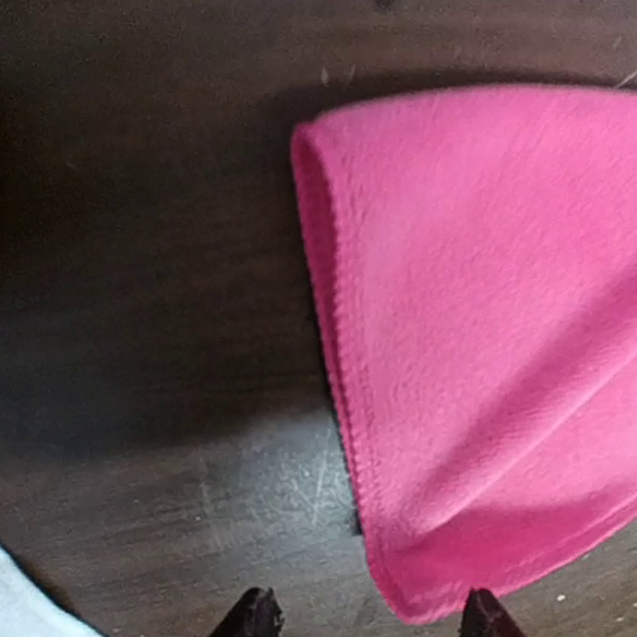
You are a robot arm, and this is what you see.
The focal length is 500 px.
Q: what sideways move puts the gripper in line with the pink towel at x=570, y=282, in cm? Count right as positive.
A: +5.9
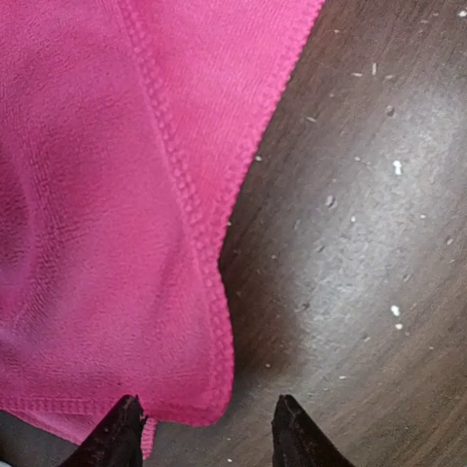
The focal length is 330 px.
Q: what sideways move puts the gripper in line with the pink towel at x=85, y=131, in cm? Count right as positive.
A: -3.9
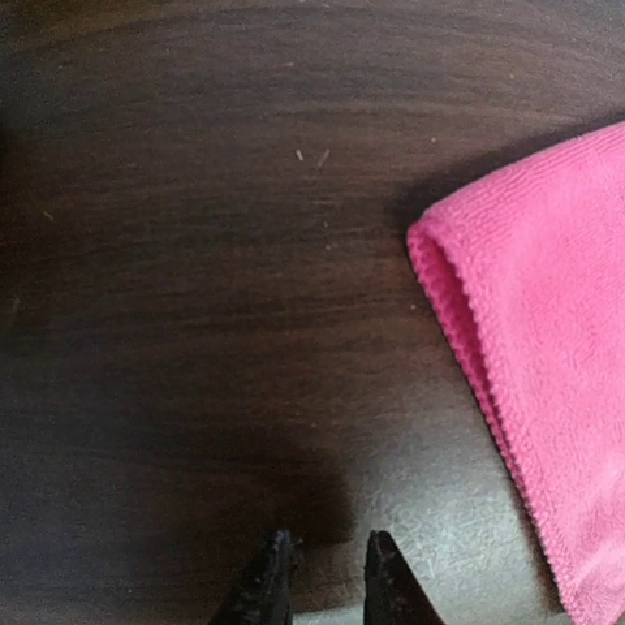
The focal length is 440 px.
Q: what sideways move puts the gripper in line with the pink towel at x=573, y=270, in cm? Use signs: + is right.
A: +7.0
